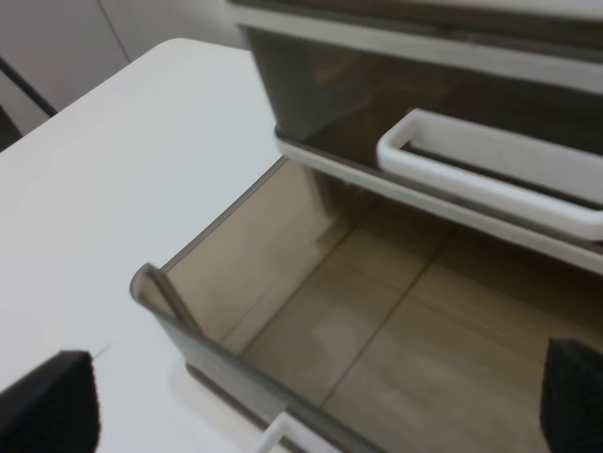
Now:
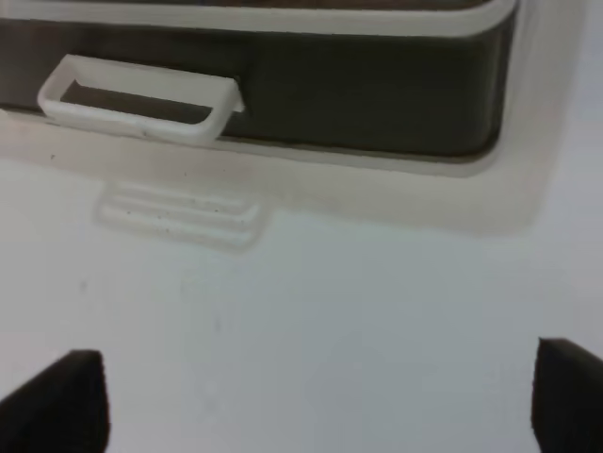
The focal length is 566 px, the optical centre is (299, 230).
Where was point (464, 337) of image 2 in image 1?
out of view
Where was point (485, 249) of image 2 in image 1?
out of view
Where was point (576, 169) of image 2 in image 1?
out of view
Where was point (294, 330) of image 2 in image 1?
out of view
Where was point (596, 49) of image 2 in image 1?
out of view
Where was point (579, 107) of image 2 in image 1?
out of view
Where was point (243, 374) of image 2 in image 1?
out of view
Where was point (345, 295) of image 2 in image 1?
out of view
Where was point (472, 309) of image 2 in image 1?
out of view
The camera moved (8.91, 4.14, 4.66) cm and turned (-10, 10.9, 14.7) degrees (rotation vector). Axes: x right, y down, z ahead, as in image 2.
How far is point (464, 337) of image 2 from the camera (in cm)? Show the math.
Match in image 1: out of view, so can't triangulate
Estimated depth ≈ 24.0 cm
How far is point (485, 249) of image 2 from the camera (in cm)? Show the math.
Match in image 1: out of view, so can't triangulate
Estimated depth ≈ 25.7 cm
